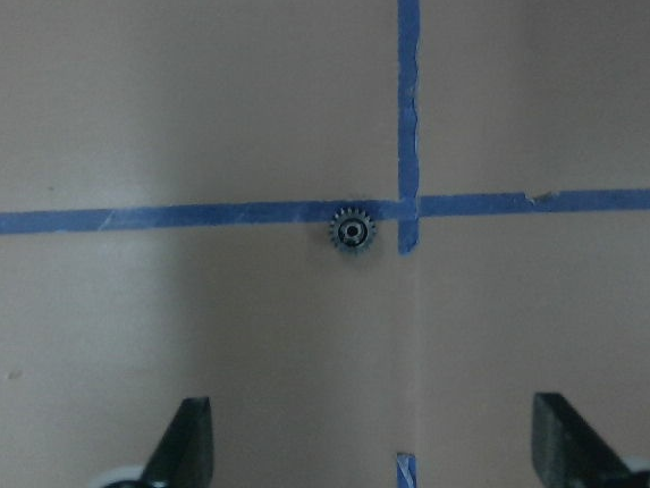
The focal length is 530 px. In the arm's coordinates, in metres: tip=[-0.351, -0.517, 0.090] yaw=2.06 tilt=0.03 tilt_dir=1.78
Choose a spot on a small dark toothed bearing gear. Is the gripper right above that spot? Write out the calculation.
Small dark toothed bearing gear: at (353, 232)
Where the gripper would land: (349, 313)
Error right in the picture ≈ 0.003 m
Error up in the picture ≈ 0.039 m
Picture right, in the arm's axes = (cos(yaw), sin(yaw)) = (cos(2.06), sin(2.06)) = (-0.470, 0.883)
Picture up, in the arm's axes = (-sin(yaw), cos(yaw)) = (-0.883, -0.470)
Move = error right * picture right + error up * picture up = 0.003 * (-0.470, 0.883) + 0.039 * (-0.883, -0.470) = (-0.036, -0.016) m
Goal = tip + move = (-0.351, -0.517) + (-0.036, -0.016) = (-0.387, -0.533) m
Length of the move = sqrt((-0.036)^2 + (-0.016)^2) = 0.039 m
Lined up (within 0.02 m)? 0.039 >= 0.02, so no
